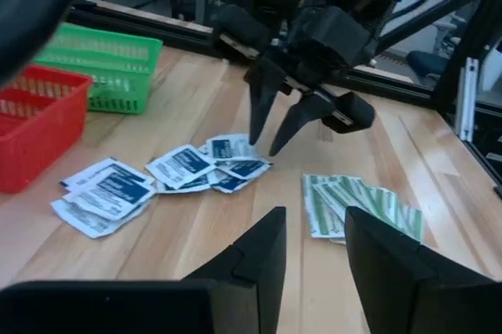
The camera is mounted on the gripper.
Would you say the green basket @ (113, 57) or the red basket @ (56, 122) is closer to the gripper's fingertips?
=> the red basket
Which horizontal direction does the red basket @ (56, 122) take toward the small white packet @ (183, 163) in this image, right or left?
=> right
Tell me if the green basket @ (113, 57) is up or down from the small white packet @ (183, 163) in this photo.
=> up
